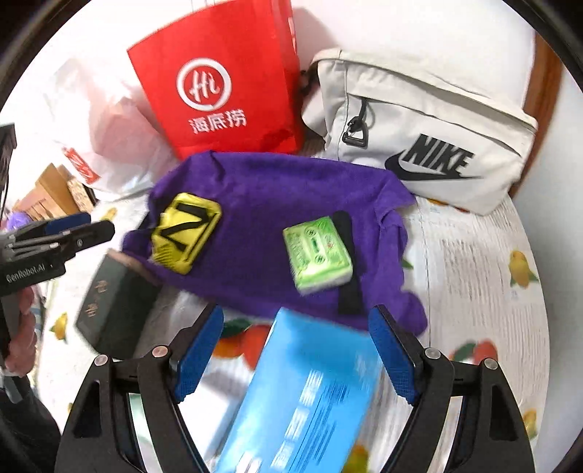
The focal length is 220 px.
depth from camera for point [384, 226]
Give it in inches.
9.1 in

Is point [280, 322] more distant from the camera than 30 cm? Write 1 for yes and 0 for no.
0

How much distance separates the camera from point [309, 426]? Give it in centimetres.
11.4 cm

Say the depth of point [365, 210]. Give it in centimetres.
26.9 cm

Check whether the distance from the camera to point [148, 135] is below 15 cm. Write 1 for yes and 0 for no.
0

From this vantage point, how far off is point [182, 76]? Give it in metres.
0.215 m

